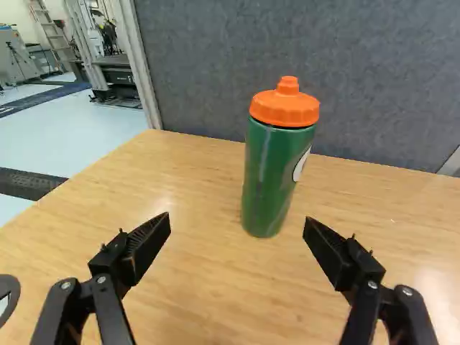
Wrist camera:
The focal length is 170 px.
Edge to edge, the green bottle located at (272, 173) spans 6.6 centimetres.
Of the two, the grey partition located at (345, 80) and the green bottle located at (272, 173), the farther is the grey partition.
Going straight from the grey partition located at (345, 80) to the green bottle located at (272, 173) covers 35.1 centimetres.
